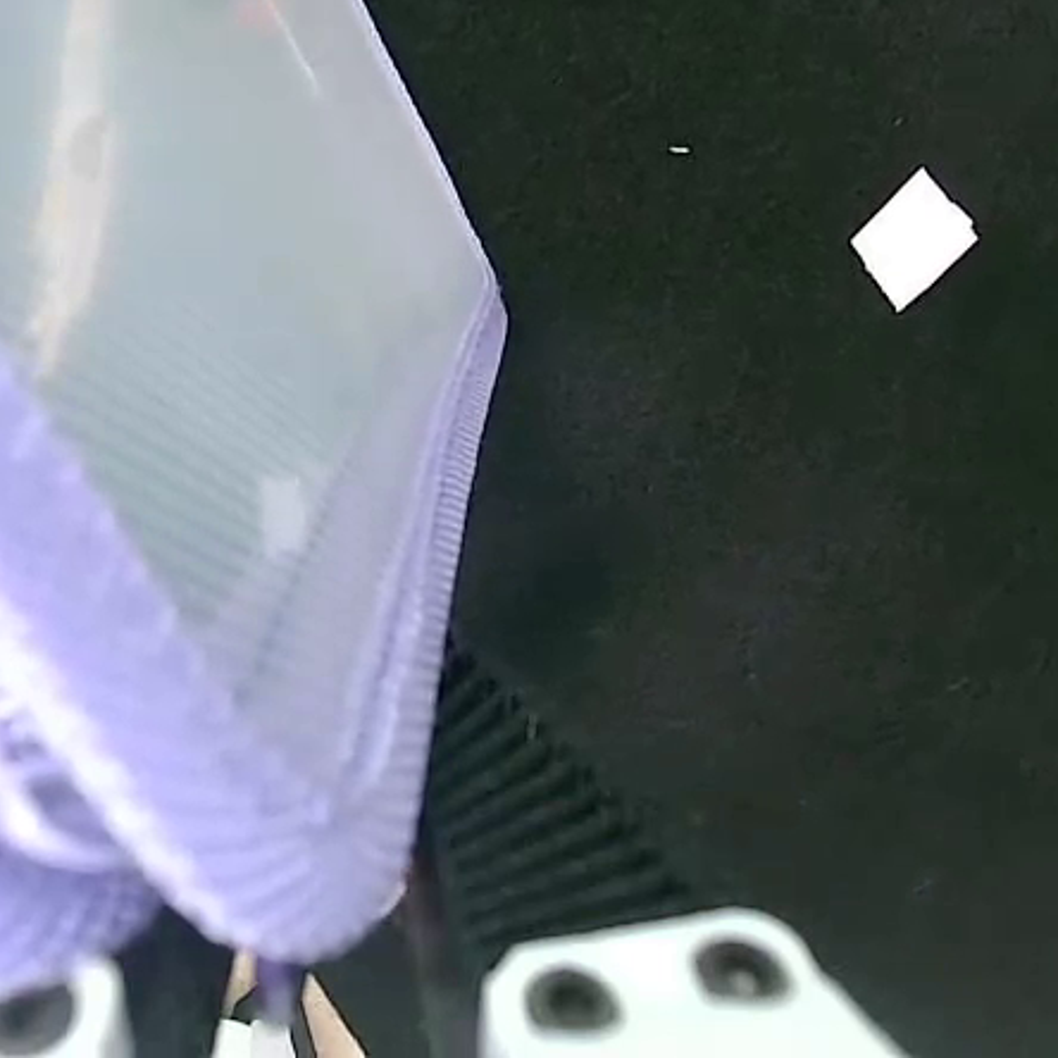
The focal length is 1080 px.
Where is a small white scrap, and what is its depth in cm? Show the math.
Pixel: (911, 237)
Endpoints: (880, 210), (944, 274)
Span in the image = √((944 − 880)² + (274 − 210)²) = 91 px
Physical span ≈ 2.2 cm
Distance = focal length × physical span / span in the image = 1080 × 2.2 / 91 = 26.1 cm
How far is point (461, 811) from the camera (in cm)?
8.9
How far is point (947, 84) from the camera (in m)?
0.24
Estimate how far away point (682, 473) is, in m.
0.26
